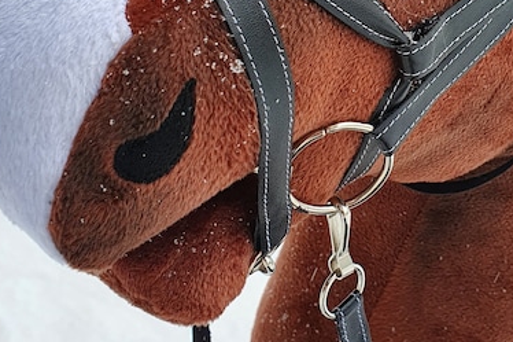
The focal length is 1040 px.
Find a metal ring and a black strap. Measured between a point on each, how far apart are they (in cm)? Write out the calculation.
Metal ring: at (361, 195), depth ≈ 54.1 cm
Black strap: at (244, 32), depth ≈ 46.1 cm
Difference in the image plane ≈ 10.1 cm
Depth difference = 54.1 - 46.1 = 8.0 cm
Straight-line distance = √(difference in the image plane² + depth difference²) = √(10.1² + 8.0²) = 12.9 cm
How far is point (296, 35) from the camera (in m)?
0.480
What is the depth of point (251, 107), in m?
0.463
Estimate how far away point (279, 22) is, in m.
0.476
